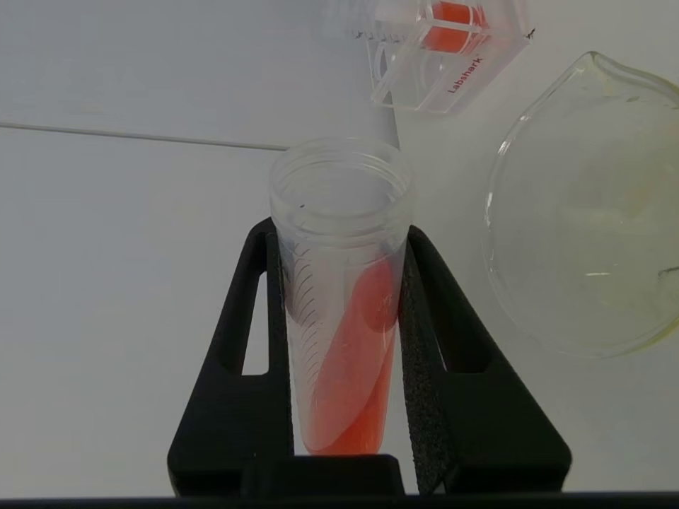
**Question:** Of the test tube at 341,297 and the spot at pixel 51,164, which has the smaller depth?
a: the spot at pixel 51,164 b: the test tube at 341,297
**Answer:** b

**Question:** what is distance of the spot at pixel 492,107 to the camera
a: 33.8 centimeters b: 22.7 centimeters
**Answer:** a

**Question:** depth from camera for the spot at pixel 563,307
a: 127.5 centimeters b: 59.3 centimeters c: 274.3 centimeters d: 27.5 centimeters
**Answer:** d

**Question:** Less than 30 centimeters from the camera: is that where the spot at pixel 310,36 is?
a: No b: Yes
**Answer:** a

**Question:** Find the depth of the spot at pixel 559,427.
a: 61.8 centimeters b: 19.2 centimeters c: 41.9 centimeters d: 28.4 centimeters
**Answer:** d

